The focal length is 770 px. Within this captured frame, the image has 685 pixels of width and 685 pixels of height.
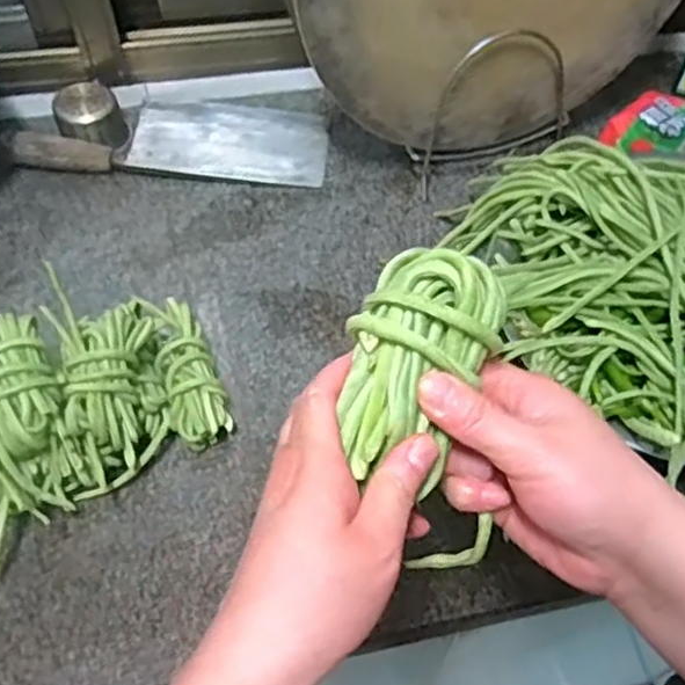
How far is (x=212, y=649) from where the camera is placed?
0.269m

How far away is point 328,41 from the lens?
25.93 inches

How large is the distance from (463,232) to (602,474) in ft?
1.410

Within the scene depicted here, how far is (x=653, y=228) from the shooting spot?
0.579 m

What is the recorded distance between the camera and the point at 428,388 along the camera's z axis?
0.318 meters

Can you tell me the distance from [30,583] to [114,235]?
13.16 inches

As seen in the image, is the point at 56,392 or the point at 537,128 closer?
the point at 56,392

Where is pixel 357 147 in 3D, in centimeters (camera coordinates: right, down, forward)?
(1.8, -19.6, 82.1)

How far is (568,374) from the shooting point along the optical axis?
550 mm

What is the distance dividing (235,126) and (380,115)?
0.174 meters

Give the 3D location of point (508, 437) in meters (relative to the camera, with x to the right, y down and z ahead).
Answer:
(0.069, 0.040, 0.310)

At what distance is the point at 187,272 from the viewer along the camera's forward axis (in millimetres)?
716

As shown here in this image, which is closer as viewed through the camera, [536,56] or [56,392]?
[56,392]

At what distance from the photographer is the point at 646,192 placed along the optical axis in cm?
59.2

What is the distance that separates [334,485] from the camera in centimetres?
29.3

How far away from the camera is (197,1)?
33.17 inches

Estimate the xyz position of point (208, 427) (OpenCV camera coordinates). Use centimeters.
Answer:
(-10.1, 6.8, 59.0)

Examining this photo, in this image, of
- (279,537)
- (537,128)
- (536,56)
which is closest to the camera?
(279,537)

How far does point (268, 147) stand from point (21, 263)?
0.871 feet

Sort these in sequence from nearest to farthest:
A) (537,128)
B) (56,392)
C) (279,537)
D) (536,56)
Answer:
(279,537) < (56,392) < (536,56) < (537,128)

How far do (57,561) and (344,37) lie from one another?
1.538ft
